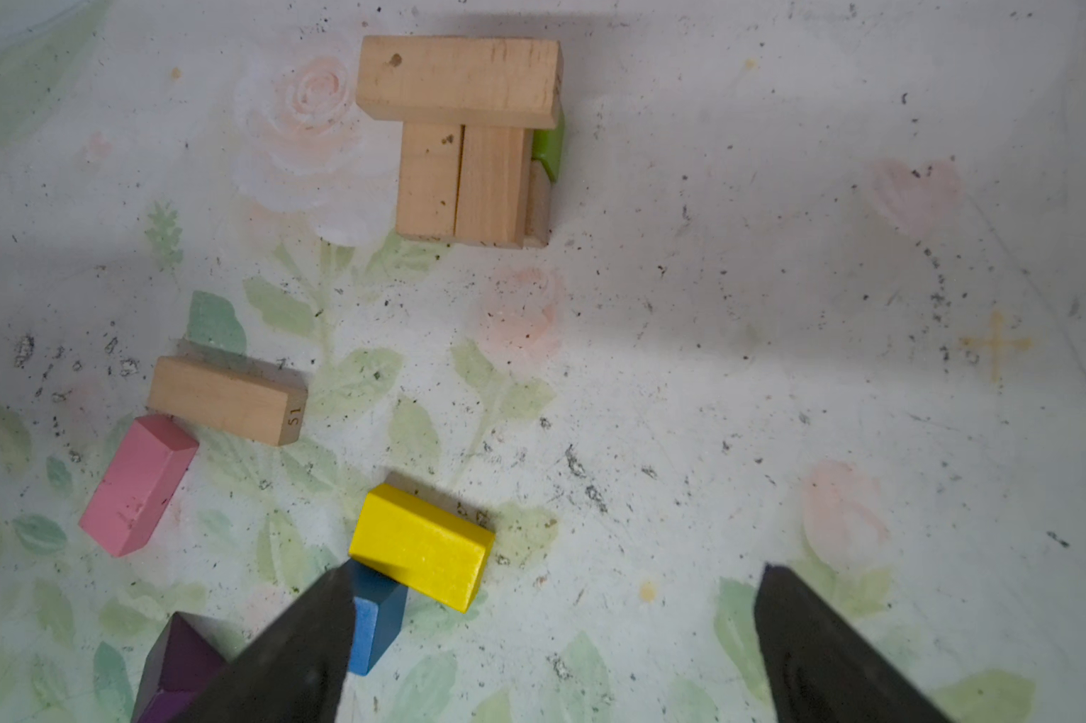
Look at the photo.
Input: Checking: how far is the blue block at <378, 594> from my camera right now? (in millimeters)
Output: 207mm
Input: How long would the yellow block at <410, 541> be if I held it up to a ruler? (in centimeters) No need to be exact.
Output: 6cm
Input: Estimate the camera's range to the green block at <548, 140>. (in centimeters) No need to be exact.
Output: 20cm
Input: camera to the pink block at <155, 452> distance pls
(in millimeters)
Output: 234mm
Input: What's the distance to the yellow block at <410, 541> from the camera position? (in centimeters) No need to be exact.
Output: 21cm
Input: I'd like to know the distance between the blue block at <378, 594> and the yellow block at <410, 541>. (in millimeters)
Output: 23mm
